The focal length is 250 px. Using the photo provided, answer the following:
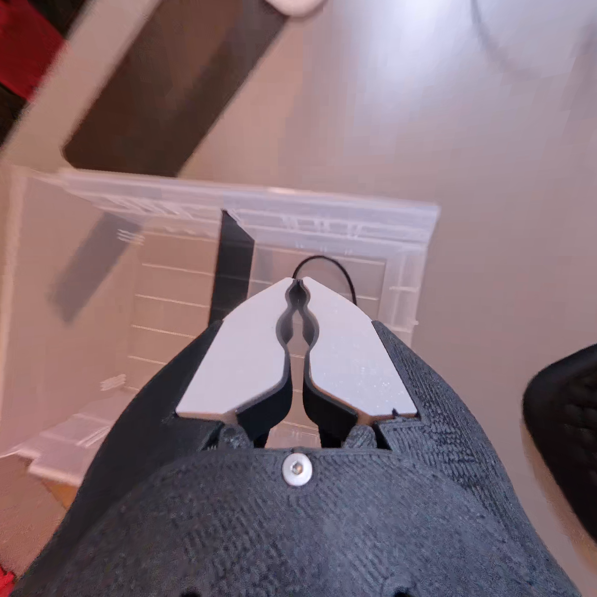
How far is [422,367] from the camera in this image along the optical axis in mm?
77

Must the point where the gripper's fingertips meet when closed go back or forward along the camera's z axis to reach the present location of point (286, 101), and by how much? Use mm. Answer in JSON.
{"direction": "forward", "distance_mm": 105}

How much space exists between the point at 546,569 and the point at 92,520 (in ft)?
0.260

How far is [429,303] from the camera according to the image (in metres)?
0.236

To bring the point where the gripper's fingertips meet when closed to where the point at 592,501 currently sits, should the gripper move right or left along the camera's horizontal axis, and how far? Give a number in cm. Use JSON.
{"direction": "right", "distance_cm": 24.0}

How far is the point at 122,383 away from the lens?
278 millimetres

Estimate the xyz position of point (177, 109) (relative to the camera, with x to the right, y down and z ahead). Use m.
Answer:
(-0.128, -0.200, 0.265)

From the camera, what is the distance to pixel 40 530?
27.3 centimetres

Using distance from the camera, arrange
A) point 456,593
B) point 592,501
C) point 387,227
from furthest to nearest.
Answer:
1. point 592,501
2. point 387,227
3. point 456,593

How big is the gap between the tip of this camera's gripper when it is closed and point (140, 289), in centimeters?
21.8

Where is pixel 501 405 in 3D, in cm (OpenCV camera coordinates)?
(18.6, 9.8, 22.9)

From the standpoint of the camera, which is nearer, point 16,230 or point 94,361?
point 16,230

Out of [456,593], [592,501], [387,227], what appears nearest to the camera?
[456,593]

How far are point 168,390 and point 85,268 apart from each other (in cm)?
23.7

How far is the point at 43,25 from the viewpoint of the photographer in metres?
0.933

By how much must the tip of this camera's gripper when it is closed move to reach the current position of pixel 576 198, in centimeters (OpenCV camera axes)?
(24.1, -7.8, 7.3)

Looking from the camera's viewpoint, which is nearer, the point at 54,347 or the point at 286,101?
the point at 54,347

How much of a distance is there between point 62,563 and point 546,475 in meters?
0.339

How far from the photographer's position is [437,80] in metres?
0.229

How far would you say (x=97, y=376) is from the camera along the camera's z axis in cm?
25.6

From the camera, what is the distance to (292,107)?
24.9cm

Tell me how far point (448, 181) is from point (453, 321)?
0.426 feet

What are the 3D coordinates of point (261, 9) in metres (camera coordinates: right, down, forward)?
(-0.037, -0.288, 0.249)

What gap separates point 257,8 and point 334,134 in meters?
0.150

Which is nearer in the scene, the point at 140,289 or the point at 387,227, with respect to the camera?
the point at 387,227

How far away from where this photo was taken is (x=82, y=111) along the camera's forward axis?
0.280 metres

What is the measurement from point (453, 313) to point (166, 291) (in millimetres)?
291
